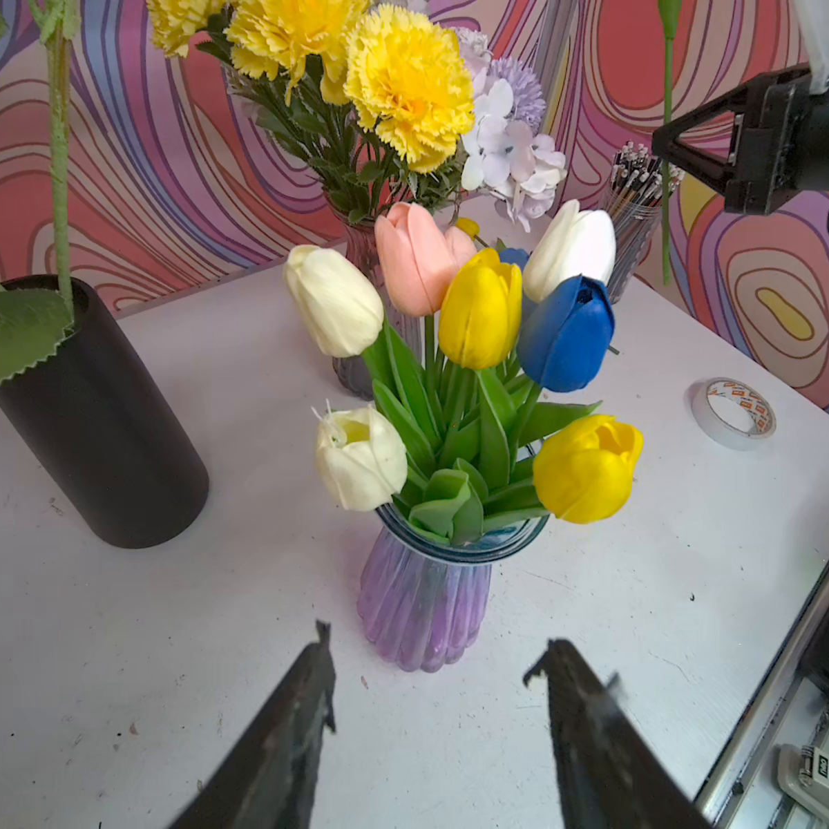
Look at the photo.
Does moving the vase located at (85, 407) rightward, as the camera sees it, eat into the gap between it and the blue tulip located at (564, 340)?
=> yes
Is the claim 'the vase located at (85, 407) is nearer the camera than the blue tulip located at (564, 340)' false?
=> yes
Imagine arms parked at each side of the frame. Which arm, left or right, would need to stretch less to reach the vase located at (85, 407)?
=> left
